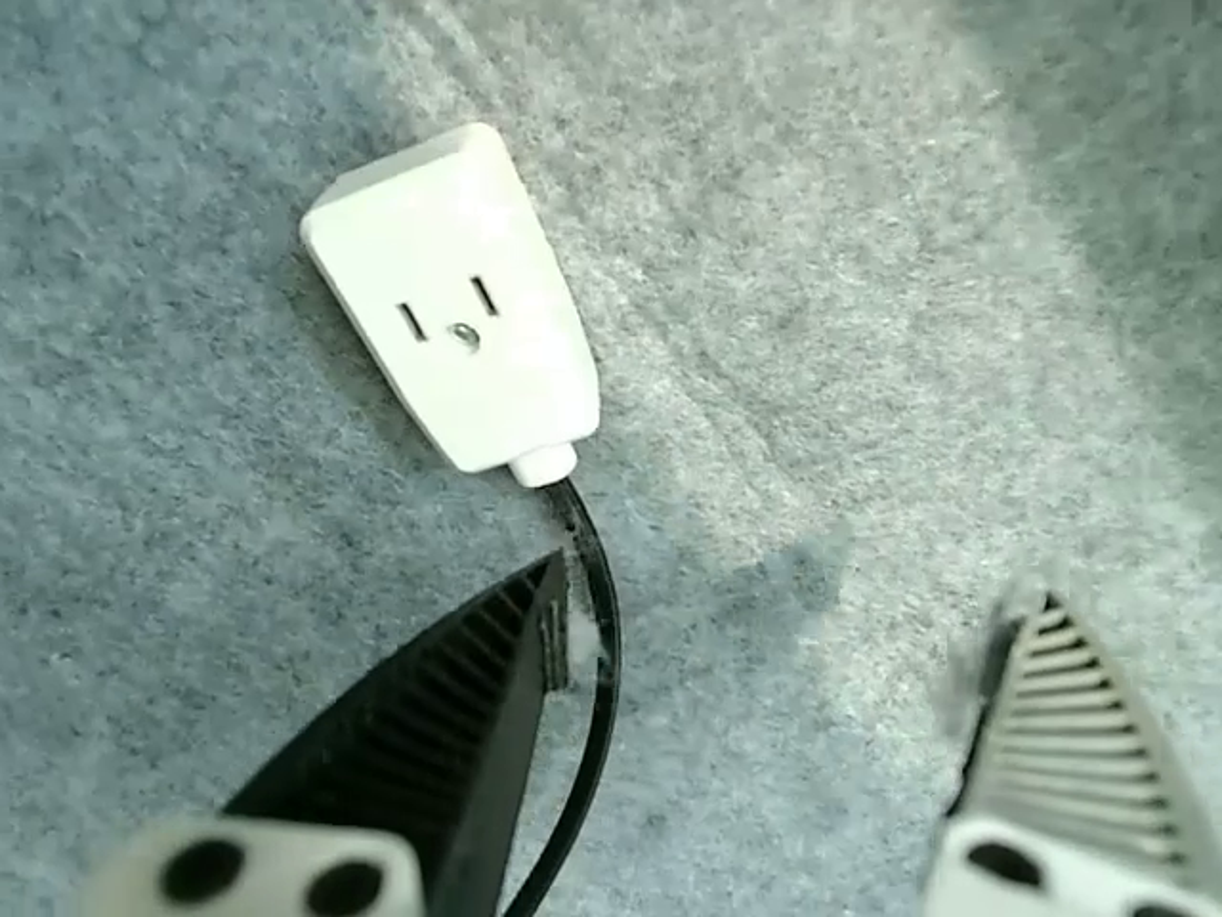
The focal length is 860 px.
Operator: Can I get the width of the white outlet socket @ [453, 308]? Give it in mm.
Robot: 32 mm
